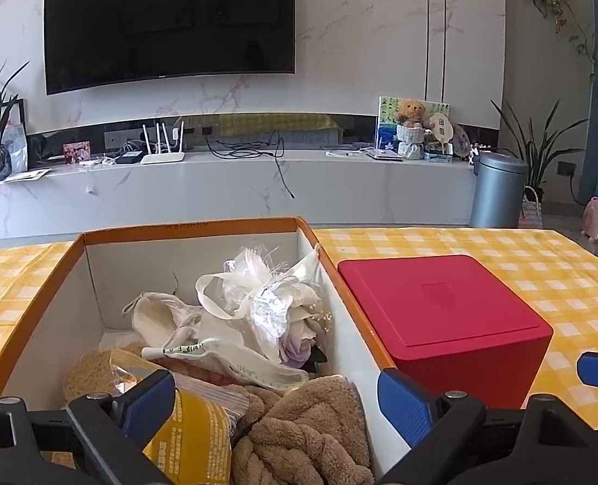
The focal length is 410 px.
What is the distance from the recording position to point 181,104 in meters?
1.76

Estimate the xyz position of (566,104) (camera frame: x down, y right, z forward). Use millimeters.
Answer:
(-861, 1604, 1942)

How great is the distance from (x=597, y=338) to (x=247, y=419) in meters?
0.43

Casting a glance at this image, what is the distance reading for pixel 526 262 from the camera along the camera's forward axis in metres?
0.57

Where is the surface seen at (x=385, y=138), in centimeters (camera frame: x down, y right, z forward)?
(-51.2, 42.4, 191.3)

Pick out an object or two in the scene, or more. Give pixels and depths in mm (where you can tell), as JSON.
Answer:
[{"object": "low marble shelf", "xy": [219, 189], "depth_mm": 1690}, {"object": "cream cloth bag", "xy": [165, 320]}, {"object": "orange-rimmed cardboard box", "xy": [187, 228], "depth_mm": 350}, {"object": "brown plush towel", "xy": [307, 438], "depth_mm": 195}, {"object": "yellow snack bag", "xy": [192, 440], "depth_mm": 159}, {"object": "red cube box", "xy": [442, 313], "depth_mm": 227}]

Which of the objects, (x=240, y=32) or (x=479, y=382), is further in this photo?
(x=240, y=32)

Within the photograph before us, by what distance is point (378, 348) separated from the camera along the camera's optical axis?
7.75 inches

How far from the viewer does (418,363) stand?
7.48 inches

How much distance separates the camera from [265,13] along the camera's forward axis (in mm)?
1555

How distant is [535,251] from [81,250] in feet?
2.19

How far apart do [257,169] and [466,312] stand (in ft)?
4.99

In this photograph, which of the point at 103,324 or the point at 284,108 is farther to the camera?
the point at 284,108

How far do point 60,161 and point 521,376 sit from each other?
2085mm

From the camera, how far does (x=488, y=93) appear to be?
6.193 ft

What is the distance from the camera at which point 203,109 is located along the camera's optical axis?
1782 millimetres

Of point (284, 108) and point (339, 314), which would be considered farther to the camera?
point (284, 108)

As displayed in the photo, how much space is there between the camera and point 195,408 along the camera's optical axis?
17.3 centimetres
